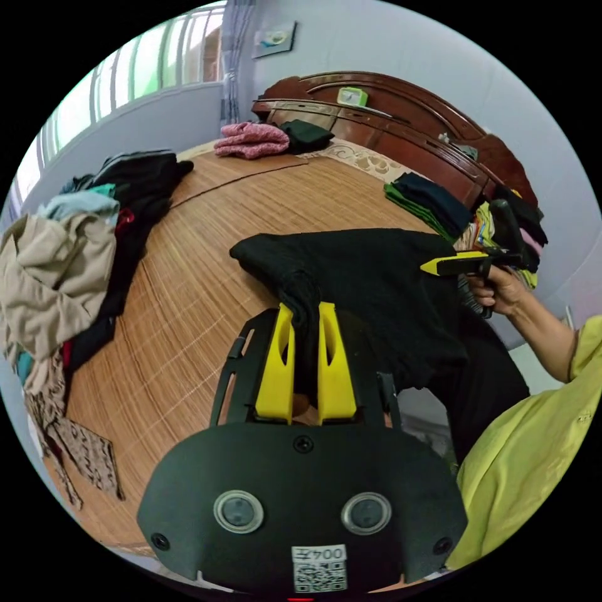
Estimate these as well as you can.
Compute the depth of the spot at x=334, y=184 in camera coordinates.
=> 24.4 inches
what's the real distance the spot at x=238, y=172 to the spot at x=187, y=294
=> 24.5 inches
farther from camera: the spot at x=436, y=174 or the spot at x=187, y=294?
=> the spot at x=436, y=174
How much distance separates the camera from the spot at x=173, y=226?
=> 16.5 inches
What is the true 3D distance from the spot at x=212, y=386 to the spot at x=246, y=400?
=> 9.5 inches
Tell me the distance from the camera to the spot at x=212, y=386.
=> 9.8 inches
Depth of the spot at x=246, y=400 from the viewer?
=> 2.5 inches
